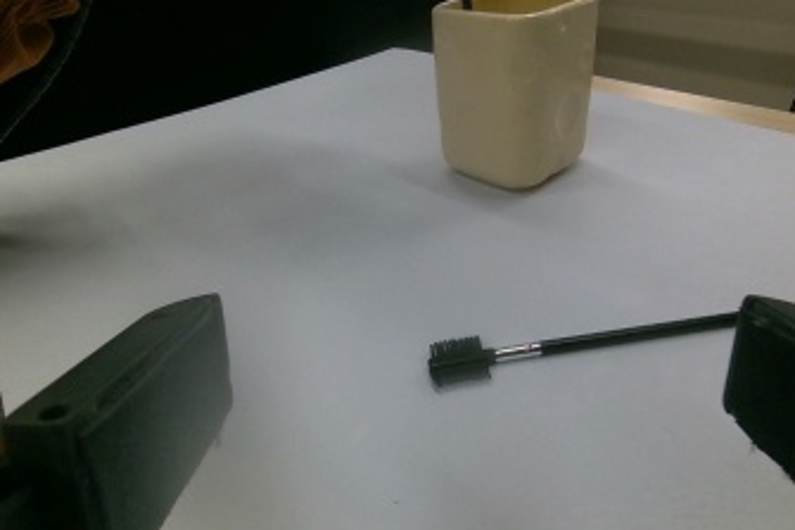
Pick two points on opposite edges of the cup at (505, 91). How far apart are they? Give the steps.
Actual size ≈ 9.8 cm
Edge pixels: (437, 91), (589, 91)
Size in pixels = 589 − 437 = 152 px
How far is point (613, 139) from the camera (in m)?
0.400
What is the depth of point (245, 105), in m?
0.552
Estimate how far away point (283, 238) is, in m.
0.326
